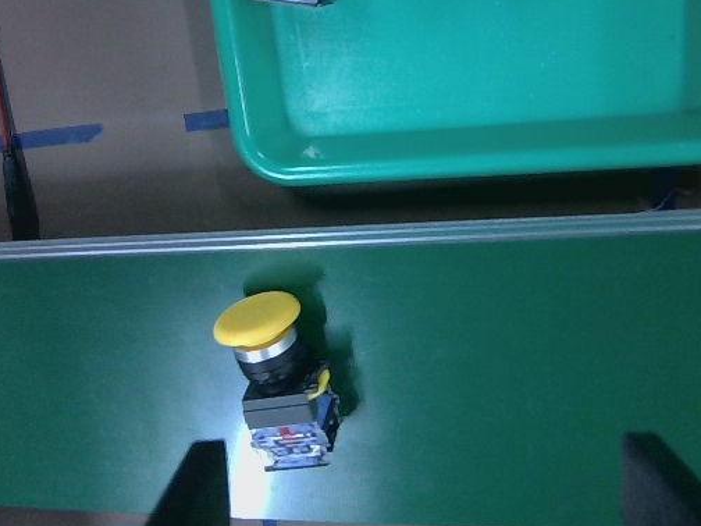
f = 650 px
Prompt: How far does the hand need to go straight ahead to be even with the yellow button @ [251, 323]? No need to be exact. Reply in plain English.
Response: Projected onto the approach axis, the distance from the fingertips to the yellow button @ [251, 323] comes to 10 centimetres.

Prompt: Lateral shift needed to align the end effector with the yellow button @ [251, 323]? No need to be exact. Reply in plain English.
Response: With respect to the gripper tips, the lateral displacement of the yellow button @ [251, 323] is 6 centimetres to the left.

